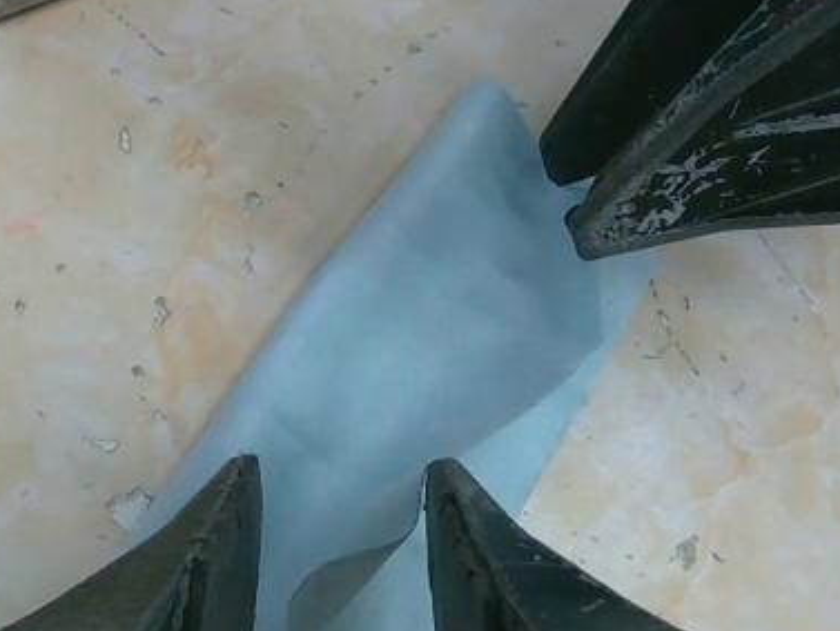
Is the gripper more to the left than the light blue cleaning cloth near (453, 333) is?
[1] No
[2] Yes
2
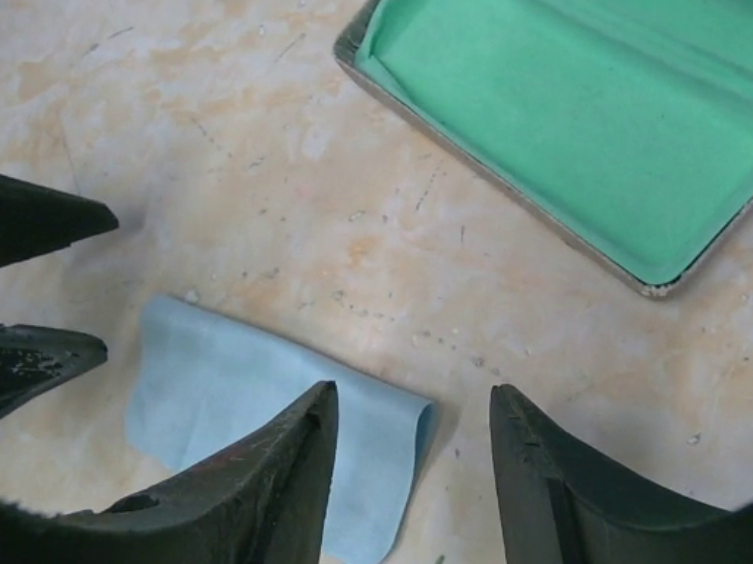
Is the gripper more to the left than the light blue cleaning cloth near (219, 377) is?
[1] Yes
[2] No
2
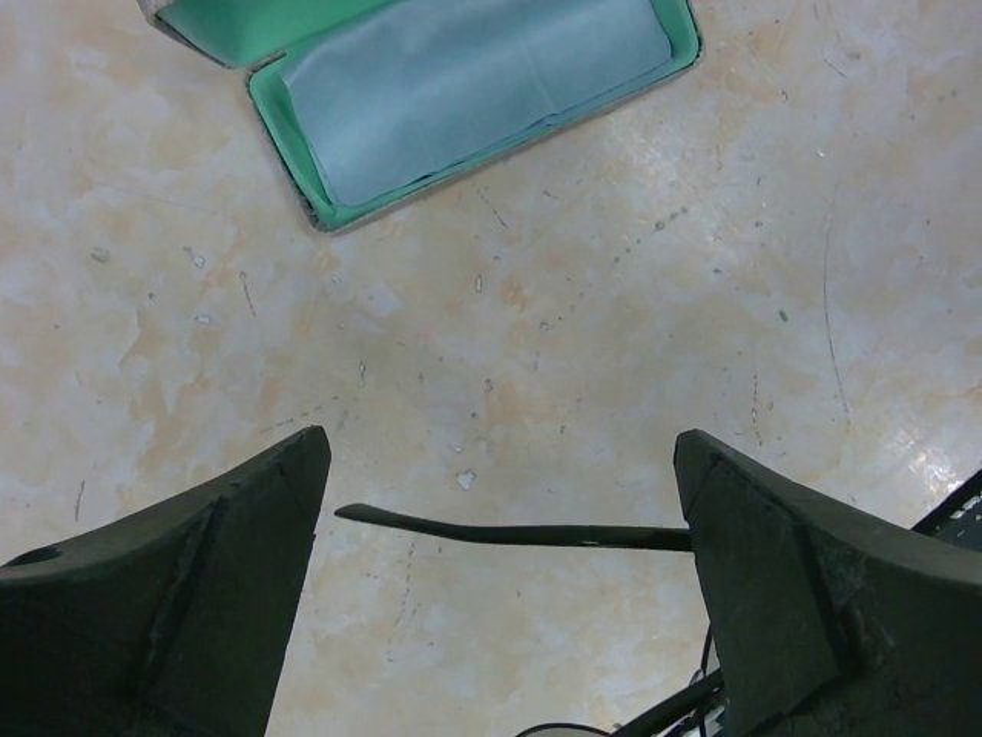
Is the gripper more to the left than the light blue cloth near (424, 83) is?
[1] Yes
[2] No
2
